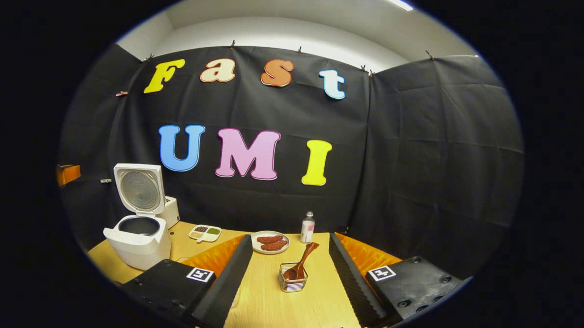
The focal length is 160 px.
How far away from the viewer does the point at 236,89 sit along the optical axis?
0.806m

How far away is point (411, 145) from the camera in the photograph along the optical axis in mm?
719

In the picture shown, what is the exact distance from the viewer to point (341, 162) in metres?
0.978

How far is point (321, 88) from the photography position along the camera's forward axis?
0.931m

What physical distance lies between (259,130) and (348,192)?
2.376 feet

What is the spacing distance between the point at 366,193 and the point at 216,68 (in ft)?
4.530

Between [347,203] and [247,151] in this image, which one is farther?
[347,203]

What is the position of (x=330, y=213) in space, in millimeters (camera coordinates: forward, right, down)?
(984, 260, 374)

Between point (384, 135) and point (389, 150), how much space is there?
131mm

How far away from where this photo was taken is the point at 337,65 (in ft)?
3.177

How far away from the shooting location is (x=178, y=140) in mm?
756

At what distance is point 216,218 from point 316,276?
700 mm

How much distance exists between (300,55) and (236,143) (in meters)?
0.867

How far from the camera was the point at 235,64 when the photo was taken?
78.3cm

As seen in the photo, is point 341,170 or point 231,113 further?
point 341,170

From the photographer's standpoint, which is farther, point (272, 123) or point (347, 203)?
point (347, 203)

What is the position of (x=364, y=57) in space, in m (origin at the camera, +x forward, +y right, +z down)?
(1.133, 0.752, -1.254)

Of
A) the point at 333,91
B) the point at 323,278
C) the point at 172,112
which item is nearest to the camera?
the point at 323,278

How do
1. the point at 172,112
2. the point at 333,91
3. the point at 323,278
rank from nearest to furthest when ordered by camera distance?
the point at 323,278 < the point at 172,112 < the point at 333,91

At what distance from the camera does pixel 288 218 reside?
0.925m

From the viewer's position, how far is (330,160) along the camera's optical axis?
37.77 inches

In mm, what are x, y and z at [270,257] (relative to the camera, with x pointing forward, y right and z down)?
(557, -89, 450)

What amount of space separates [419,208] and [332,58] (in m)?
1.383
